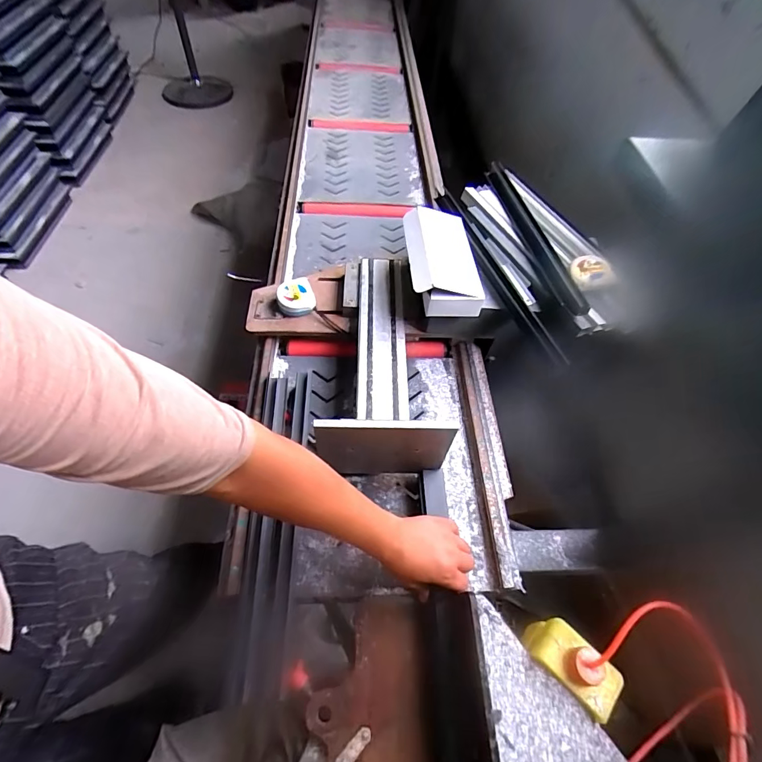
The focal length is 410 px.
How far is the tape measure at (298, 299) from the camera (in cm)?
76.0
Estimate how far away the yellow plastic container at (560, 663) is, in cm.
51.9
